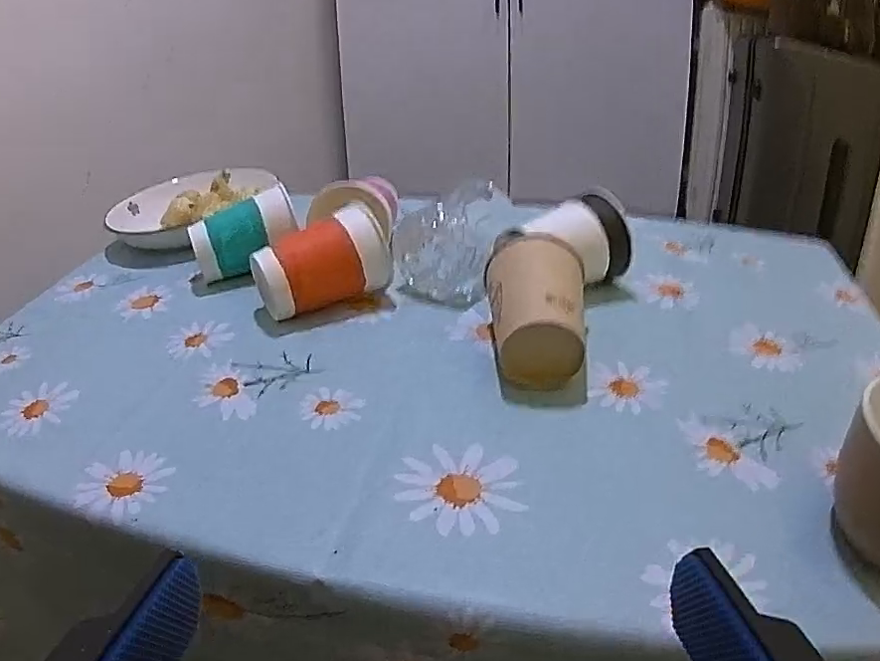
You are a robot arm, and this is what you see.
**Question:** Can you estimate how wide the beige paper cup seen at x=535, y=273 actually is in m? Digits only.
**Answer:** 0.054

**Question:** How much distance separates the camera from the beige paper cup seen at x=535, y=273 in m? Digits only.
**Answer:** 0.371

